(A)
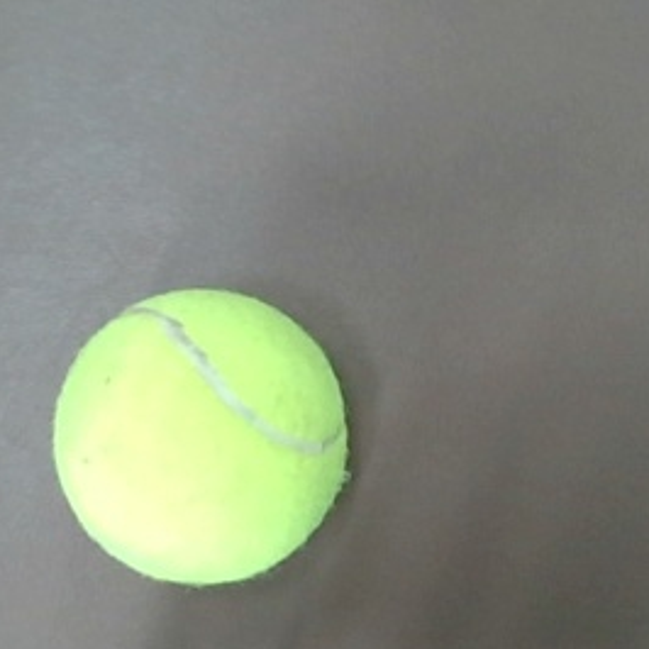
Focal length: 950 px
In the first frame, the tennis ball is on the left.
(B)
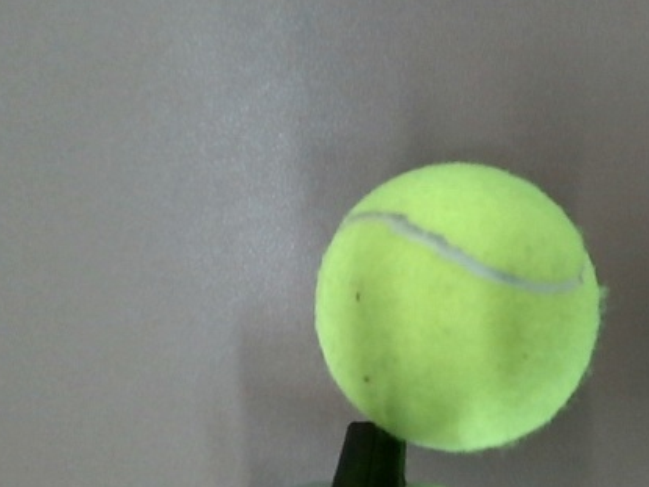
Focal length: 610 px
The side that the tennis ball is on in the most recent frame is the right.
